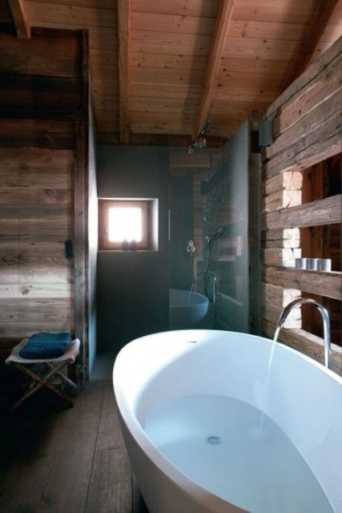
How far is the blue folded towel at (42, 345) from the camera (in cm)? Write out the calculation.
Edges: (22, 346), (70, 345)
Physical span ~ 34.8 cm
Span in the image = sqrt((70 - 22)**2 + (346 - 345)**2) = 48 px
Focal length ~ 330 px
Distance from the camera = focal length * physical span / span in the image = 330 * 34.8 / 48 = 239.2 cm
